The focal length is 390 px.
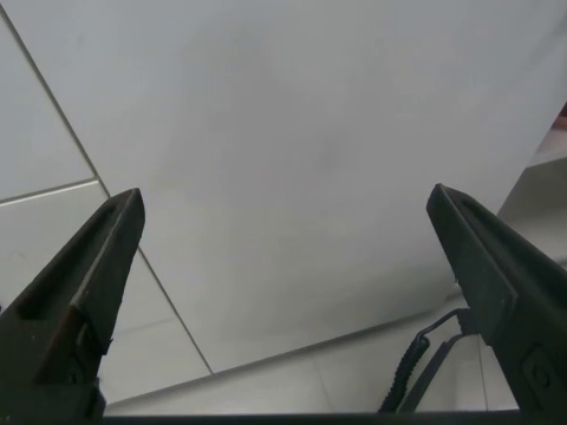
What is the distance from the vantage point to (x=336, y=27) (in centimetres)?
21.0

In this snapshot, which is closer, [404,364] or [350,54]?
[350,54]

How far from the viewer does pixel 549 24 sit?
0.26 metres

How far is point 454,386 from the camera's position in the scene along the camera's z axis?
65.9cm

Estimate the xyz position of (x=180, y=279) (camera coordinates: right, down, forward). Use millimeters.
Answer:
(-94, 60, 343)

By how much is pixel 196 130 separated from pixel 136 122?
1.38 inches

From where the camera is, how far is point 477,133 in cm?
32.3

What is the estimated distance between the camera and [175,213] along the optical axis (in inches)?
10.95

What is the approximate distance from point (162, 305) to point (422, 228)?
0.913 feet

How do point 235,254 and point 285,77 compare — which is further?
point 235,254

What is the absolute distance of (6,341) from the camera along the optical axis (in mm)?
68

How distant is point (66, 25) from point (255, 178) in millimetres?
147

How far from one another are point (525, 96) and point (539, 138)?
0.248 ft

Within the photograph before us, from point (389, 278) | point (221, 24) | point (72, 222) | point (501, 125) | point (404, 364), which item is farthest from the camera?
point (404, 364)

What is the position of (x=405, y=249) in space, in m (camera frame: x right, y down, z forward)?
(0.137, 0.042, 0.445)

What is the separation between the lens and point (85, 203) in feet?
0.81

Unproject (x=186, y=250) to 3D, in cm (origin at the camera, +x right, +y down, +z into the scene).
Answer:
(-8.1, 3.2, 31.6)

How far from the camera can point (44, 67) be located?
0.584ft

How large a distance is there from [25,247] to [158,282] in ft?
0.37

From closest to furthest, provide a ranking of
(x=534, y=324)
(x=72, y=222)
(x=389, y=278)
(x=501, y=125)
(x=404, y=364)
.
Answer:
(x=534, y=324)
(x=72, y=222)
(x=501, y=125)
(x=389, y=278)
(x=404, y=364)

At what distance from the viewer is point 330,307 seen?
50.6 cm

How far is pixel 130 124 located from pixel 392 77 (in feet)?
0.53

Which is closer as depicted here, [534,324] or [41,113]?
[534,324]
